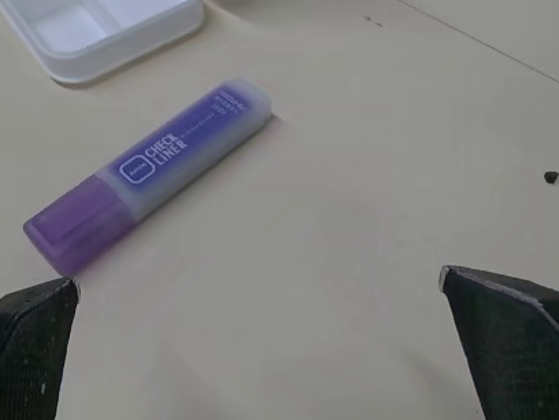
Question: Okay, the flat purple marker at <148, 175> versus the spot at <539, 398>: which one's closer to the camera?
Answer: Pretty sure it's the spot at <539, 398>.

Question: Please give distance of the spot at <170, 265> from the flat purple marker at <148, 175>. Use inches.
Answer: 1.4 in

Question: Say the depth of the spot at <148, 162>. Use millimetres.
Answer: Maybe 208 mm.

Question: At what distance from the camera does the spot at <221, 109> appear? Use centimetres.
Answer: 22.8 cm from the camera.

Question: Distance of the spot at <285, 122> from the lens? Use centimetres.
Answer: Depth: 24.5 cm.

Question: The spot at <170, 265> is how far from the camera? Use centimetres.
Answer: Maybe 20.3 cm.

